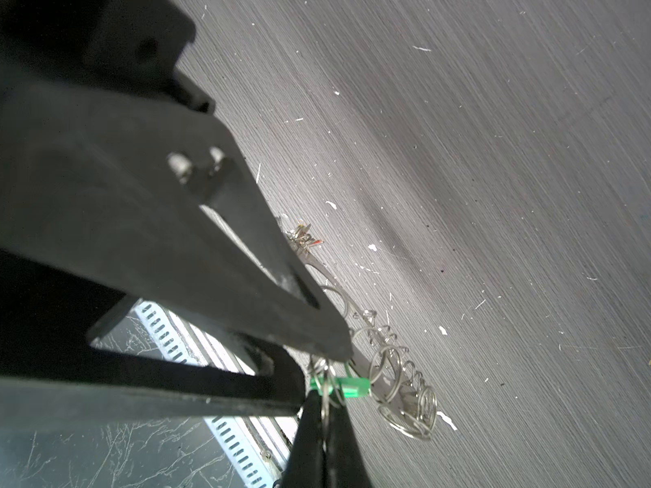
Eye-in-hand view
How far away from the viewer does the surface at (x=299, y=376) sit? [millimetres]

96

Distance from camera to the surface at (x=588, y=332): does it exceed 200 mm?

Yes

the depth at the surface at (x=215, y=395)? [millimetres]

73

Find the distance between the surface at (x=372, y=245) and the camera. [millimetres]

361

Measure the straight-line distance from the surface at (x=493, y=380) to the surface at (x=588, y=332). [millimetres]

129

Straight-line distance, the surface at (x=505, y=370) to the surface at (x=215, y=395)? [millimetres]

400

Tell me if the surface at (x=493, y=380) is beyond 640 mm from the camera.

No

